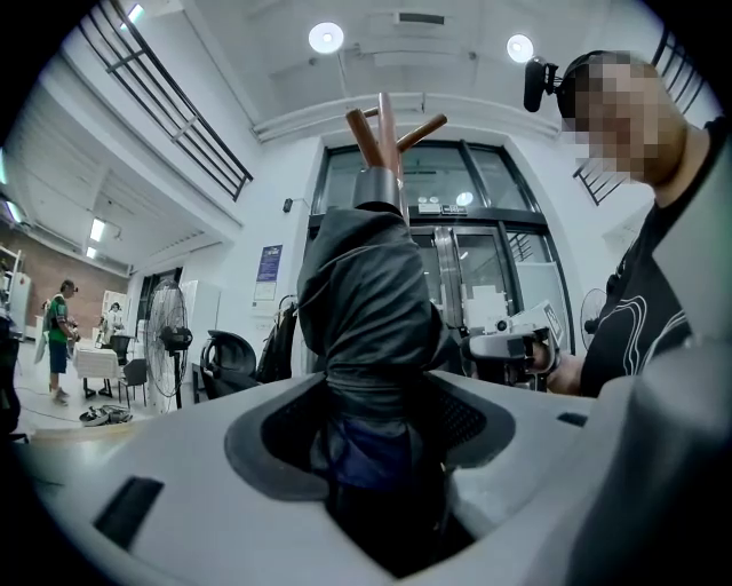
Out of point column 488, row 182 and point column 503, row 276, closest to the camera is point column 503, row 276.
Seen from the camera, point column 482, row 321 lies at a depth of 165 centimetres.
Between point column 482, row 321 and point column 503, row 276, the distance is 62 centimetres.
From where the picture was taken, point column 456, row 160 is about 239 centimetres away.
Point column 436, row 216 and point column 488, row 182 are 149 centimetres apart.
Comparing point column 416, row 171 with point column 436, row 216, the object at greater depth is point column 416, row 171.
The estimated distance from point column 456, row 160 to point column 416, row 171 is 84 centimetres.
